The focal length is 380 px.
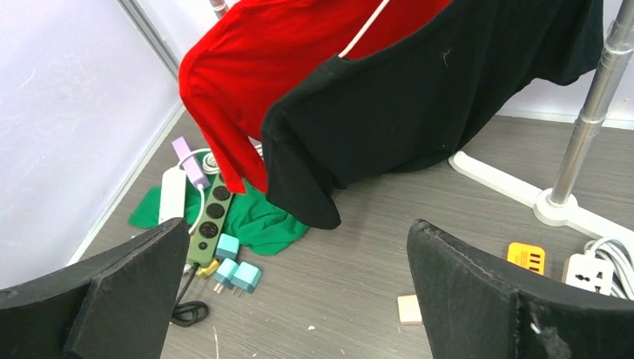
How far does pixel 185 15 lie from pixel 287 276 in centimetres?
66.2

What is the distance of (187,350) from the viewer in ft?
2.172

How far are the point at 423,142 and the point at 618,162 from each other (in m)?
0.337

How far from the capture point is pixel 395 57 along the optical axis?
0.402 metres

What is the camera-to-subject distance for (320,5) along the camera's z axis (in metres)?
0.458

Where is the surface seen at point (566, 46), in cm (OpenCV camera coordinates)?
(32.1, -17.1, 49.3)

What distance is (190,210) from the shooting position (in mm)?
802

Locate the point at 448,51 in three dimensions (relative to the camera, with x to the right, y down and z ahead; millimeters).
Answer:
(149, -146, 435)

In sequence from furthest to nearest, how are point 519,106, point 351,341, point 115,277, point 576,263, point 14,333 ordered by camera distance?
point 519,106 → point 351,341 → point 576,263 → point 115,277 → point 14,333

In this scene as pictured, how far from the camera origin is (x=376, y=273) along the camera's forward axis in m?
0.650

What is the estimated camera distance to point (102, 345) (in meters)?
0.084

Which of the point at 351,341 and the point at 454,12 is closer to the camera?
the point at 454,12

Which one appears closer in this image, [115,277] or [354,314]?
[115,277]

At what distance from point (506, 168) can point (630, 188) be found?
7.08 inches

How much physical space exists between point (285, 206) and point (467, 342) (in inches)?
18.62

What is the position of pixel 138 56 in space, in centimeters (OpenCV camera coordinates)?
(-47.7, -33.0, 98.5)

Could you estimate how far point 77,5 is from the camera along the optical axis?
0.817m

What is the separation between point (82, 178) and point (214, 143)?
1.785 feet

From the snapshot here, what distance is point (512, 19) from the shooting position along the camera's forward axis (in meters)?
0.436

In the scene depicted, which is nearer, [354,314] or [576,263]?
[576,263]

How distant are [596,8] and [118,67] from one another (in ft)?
3.190

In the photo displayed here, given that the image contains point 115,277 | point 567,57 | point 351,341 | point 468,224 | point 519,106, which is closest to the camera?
point 115,277

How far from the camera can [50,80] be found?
0.801m
